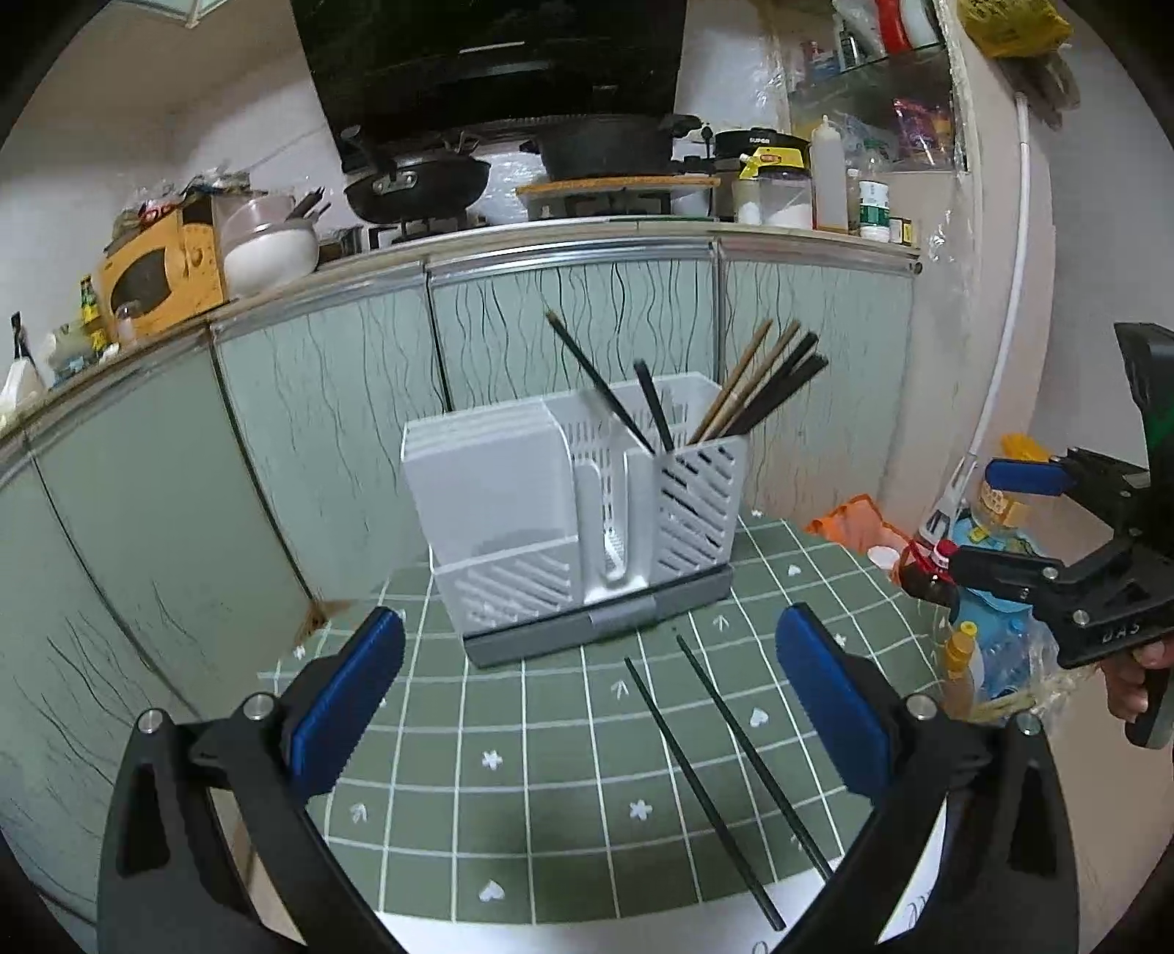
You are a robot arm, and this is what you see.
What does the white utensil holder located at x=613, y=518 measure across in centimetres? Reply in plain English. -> Around 17cm, I'd say.
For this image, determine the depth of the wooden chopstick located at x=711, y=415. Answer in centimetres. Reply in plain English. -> 31cm.
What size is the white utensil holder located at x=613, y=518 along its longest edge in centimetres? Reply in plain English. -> Estimated 24cm.
